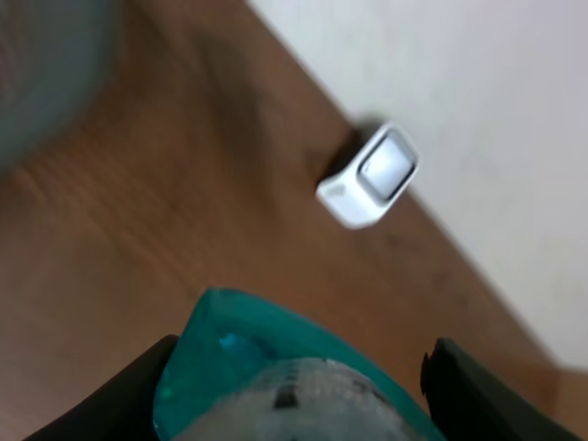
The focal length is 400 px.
Operator: Is the distance from the camera to the surface at (543,227) smaller than the distance from the camera to the surface at (428,105)? Write 1 for yes and 0 for no.
Robot: 0
Operator: What's the camera's distance to the surface at (272,119) in centimeters? A rough figure will do. Number only.
Robot: 52
Operator: How far away from the viewer does the surface at (576,359) sit in centimeters? A rough figure will do. Number only.
Robot: 91
Operator: Is the surface at (33,366) nearer to the point the photo was taken from than the surface at (164,228)? Write 1 for yes and 0 for no.
Robot: 1
Operator: Estimate how far from the lens the surface at (276,158) is. (Unit: centimeters) A rough figure will do. Number only.
Robot: 52
Operator: The surface at (543,227) to the surface at (428,105), how far in centimeters? A rough figure will do. Number only.
Robot: 28
